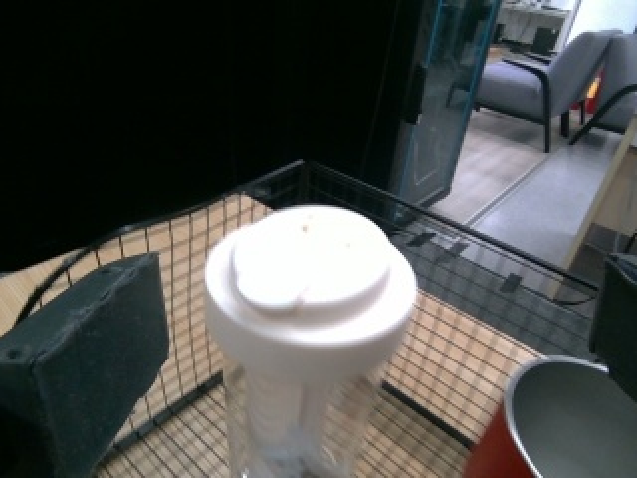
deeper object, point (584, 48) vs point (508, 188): Point (584, 48).
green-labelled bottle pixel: Not in view.
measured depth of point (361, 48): 1.25m.
